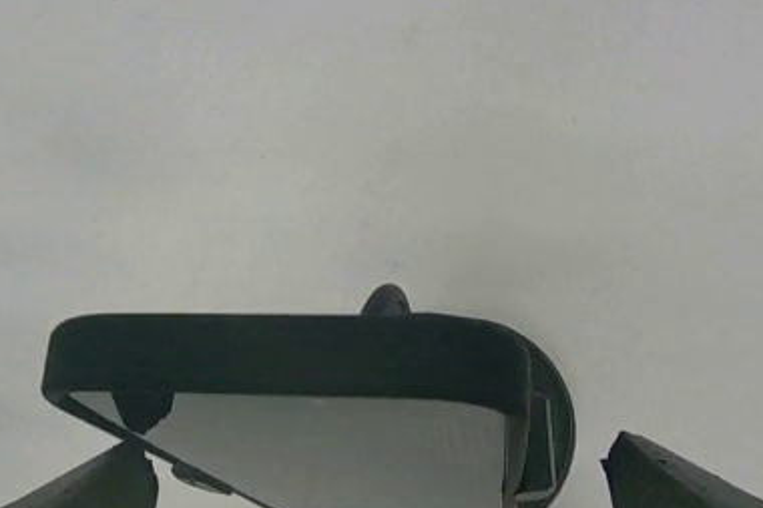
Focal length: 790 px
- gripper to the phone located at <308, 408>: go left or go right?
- left
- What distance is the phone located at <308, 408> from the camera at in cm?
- approximately 12.3 centimetres
